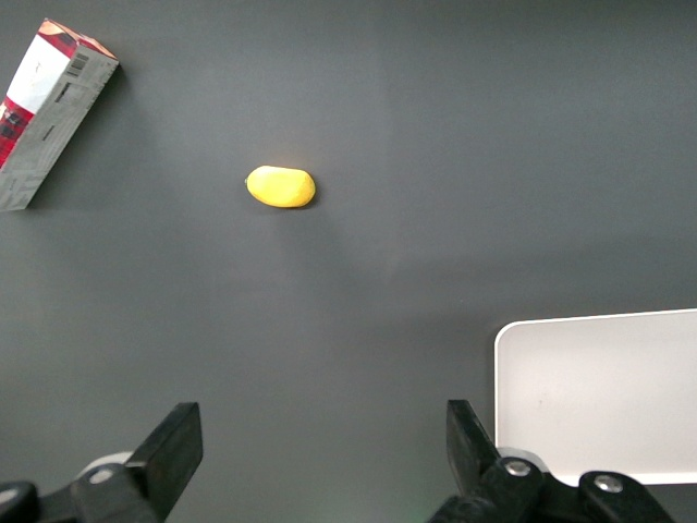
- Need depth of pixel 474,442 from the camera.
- 11.6cm.
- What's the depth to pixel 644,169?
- 54.0cm.
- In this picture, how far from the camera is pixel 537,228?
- 56.0cm.
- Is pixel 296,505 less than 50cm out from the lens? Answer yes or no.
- No.
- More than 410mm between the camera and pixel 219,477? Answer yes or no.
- Yes.
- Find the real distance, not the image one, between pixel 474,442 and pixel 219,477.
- 65.4cm.
